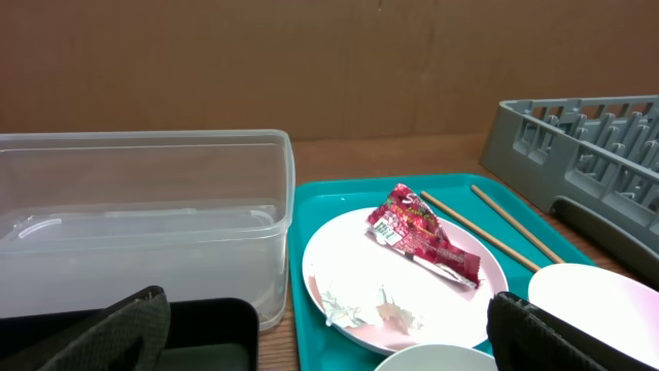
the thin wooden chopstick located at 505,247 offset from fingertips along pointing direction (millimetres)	226
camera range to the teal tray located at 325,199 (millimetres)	442
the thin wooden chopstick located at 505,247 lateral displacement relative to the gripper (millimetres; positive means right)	190
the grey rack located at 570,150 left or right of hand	right
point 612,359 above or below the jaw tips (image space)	below
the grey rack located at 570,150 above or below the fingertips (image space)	above
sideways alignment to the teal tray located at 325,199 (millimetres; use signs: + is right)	-6
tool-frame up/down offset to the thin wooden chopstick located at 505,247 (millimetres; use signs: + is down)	147
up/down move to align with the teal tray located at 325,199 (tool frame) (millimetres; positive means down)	138
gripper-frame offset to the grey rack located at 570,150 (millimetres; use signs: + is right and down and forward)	[293, 67, 312]
